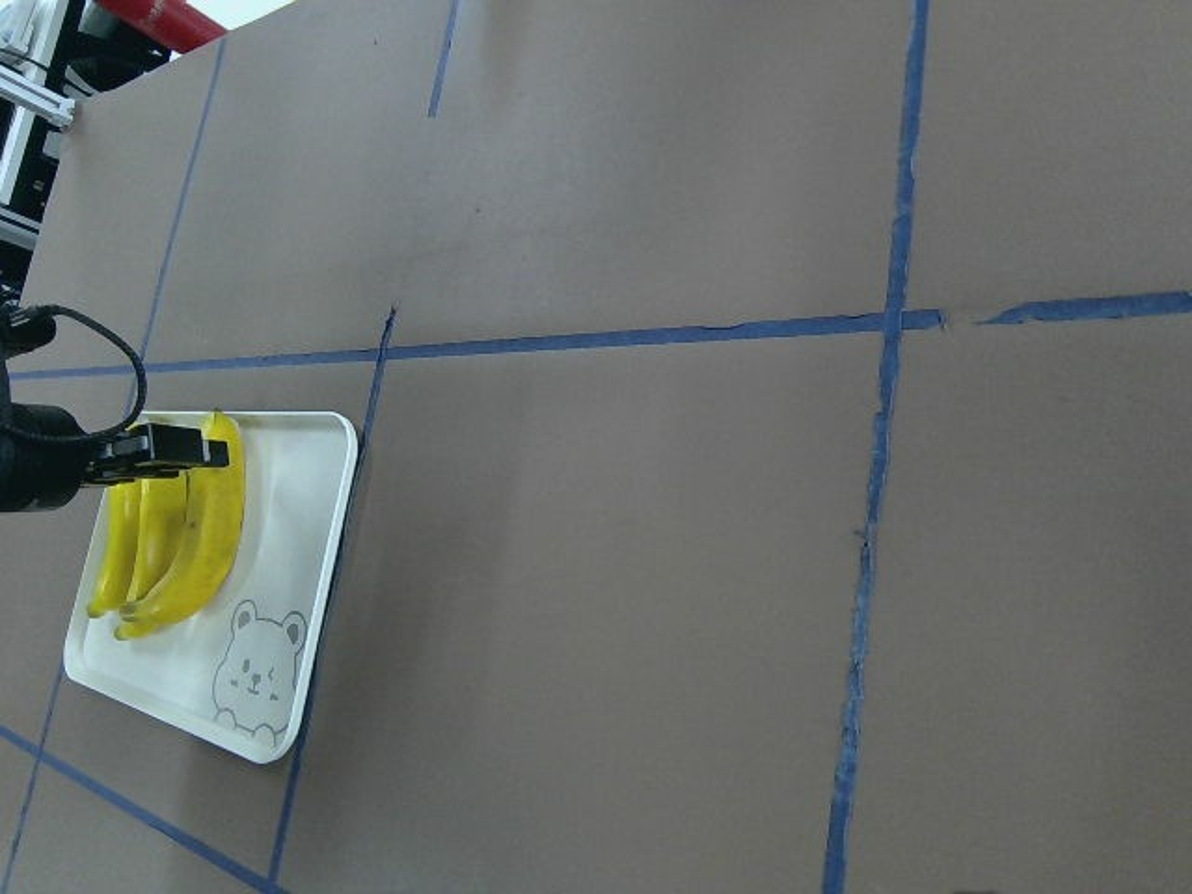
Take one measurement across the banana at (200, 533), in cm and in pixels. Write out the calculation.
Physical size ~ 17.2 cm
Opposite edges: (159, 627), (241, 442)
Size in the image = sqrt((241 - 159)**2 + (627 - 442)**2) = 202 px
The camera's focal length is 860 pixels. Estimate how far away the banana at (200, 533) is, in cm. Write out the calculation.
Distance = focal length * physical size / size in the image = 860 * 17.2 / 202 = 73.2 cm
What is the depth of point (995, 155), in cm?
42.5
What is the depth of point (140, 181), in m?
1.029
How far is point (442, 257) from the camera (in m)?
0.660
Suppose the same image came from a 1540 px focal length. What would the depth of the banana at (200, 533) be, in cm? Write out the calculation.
Distance = focal length * physical size / size in the image = 1540 * 17.2 / 202 = 131.1 cm
